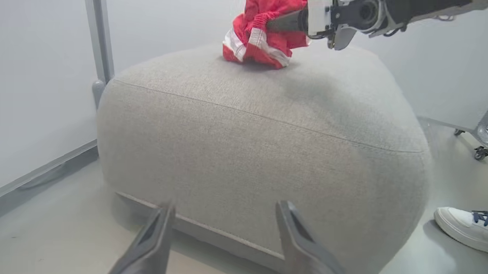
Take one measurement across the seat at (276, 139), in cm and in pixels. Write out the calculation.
Physical span ≈ 49.6 cm
Edges: (105, 88), (430, 186)
Apparent span = √((430 - 105)² + (186 - 88)²) = 339 px
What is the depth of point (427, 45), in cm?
102.1
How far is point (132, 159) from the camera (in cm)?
42.8
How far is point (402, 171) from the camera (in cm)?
29.7
